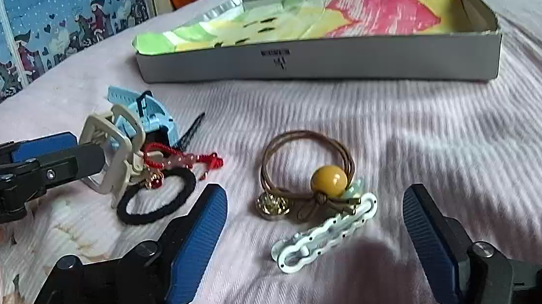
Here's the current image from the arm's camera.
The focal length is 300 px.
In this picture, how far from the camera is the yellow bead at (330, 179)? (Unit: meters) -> ~0.141 m
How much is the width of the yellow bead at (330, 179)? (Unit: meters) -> ~0.017 m
